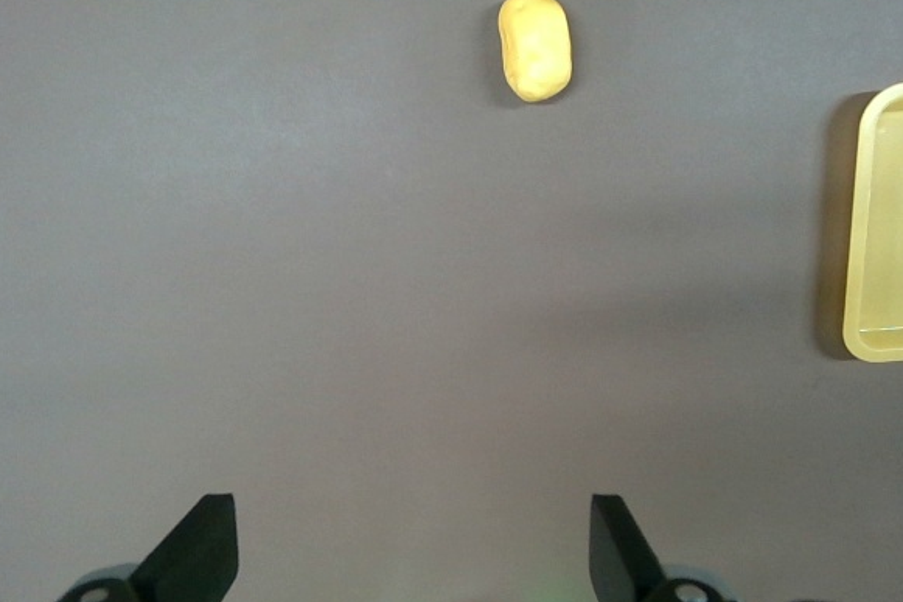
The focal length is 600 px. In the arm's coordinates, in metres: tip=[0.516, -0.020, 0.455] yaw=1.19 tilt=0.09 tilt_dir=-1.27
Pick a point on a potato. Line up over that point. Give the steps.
Potato: pixel (535, 39)
Where the gripper would land: (473, 303)
Gap right in the picture ~ 0.056 m
Gap up in the picture ~ 0.232 m
Picture right, in the arm's axes = (cos(yaw), sin(yaw)) = (cos(1.19), sin(1.19)) = (0.372, 0.928)
Picture up, in the arm's axes = (-sin(yaw), cos(yaw)) = (-0.928, 0.372)
Move = gap right * picture right + gap up * picture up = 0.056 * (0.372, 0.928) + 0.232 * (-0.928, 0.372) = (-0.194, 0.138) m
Target = tip + move = (0.516, -0.020) + (-0.194, 0.138) = (0.322, 0.118) m
Length of the move = sqrt((-0.194)**2 + 0.138**2) = 0.238 m
Lined up already (within 0.02 m)? 0.238 >= 0.02, so no
